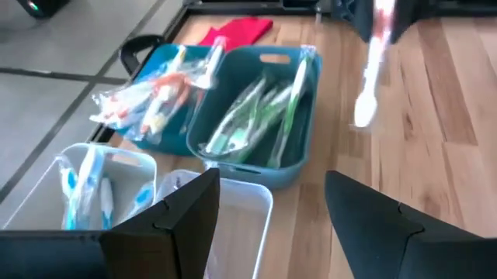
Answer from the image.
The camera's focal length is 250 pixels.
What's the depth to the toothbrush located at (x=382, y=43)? about 171 millimetres
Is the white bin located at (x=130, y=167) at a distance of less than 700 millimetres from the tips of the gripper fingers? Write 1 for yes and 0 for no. 1
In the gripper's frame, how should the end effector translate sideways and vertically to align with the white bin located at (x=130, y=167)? left 170 millimetres, down 90 millimetres
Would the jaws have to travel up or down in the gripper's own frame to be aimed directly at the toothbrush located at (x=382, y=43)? up
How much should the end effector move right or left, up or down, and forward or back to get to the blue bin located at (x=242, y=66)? left 23 millimetres, up 32 millimetres, forward 325 millimetres
